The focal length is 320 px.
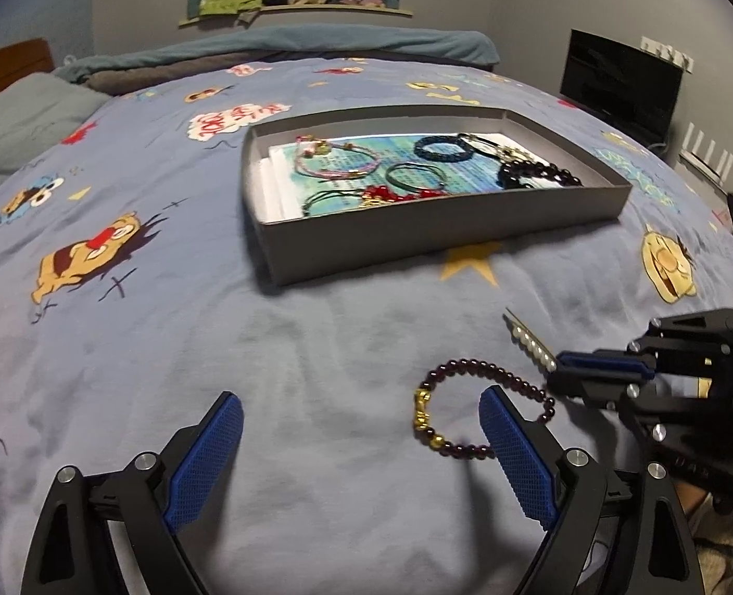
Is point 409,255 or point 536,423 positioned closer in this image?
point 536,423

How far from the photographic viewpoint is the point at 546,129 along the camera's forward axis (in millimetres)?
271

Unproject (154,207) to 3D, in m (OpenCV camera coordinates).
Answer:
(-0.164, -0.071, 0.204)

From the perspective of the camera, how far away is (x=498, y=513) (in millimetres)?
103

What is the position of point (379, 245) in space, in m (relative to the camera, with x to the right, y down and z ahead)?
(0.006, -0.025, 0.155)

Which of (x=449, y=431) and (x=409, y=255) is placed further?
(x=409, y=255)

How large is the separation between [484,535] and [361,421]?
7.2cm

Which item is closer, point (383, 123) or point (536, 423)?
point (536, 423)

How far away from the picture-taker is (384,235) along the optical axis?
5.94 inches

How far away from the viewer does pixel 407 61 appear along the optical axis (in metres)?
0.992

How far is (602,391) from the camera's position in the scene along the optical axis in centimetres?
11.9

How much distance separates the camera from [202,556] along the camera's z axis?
76 mm

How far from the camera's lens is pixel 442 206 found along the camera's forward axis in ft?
0.484

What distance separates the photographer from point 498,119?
1.046ft

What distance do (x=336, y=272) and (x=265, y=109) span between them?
36.6cm

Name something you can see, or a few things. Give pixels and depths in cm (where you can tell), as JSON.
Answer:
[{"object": "grey tray", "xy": [414, 238], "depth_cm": 15.9}, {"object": "dark monitor", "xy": [622, 83]}]

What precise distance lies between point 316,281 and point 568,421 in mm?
148

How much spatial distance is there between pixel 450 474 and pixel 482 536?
0.105 feet
